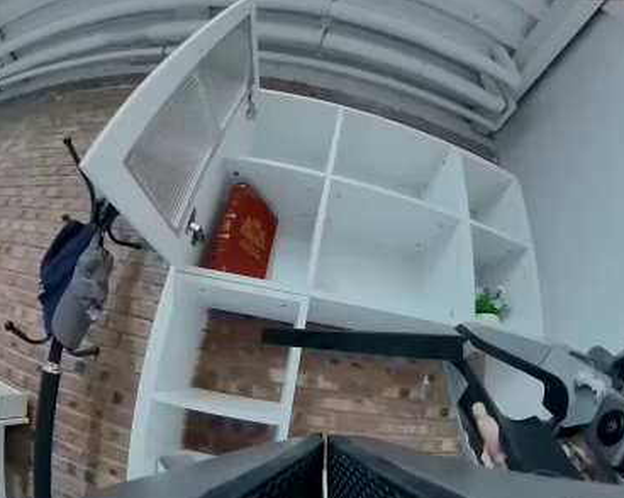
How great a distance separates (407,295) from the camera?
0.842m

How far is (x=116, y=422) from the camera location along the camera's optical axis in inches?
22.71

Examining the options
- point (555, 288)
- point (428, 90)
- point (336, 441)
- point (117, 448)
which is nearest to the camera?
point (336, 441)

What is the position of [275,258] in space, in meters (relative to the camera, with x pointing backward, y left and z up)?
(-0.832, 0.118, -0.028)

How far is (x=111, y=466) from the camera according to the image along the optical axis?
0.501m

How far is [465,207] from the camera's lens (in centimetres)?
74.3

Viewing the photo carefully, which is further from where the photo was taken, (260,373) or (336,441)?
(260,373)

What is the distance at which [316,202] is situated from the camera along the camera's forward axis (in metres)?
0.782

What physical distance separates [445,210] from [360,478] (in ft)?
2.528

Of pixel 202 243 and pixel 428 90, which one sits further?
pixel 428 90

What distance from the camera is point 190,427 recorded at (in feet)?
1.944

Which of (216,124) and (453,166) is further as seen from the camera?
(453,166)

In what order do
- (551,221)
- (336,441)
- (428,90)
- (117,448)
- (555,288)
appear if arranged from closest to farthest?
(336,441)
(117,448)
(555,288)
(551,221)
(428,90)

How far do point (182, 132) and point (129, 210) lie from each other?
0.197 meters

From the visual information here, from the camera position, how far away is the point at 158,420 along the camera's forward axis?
41.5 centimetres

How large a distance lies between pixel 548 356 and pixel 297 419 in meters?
0.746

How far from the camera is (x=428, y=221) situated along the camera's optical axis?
2.475 ft

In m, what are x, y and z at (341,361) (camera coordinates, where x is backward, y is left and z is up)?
(-0.771, -0.097, -0.364)

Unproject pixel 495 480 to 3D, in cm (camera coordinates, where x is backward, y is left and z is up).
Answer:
(-4.5, -5.6, -6.5)

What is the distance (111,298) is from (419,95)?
173.7 cm

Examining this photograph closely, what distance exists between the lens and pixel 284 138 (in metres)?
0.967

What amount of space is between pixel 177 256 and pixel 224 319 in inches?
13.59

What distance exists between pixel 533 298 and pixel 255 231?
885 millimetres
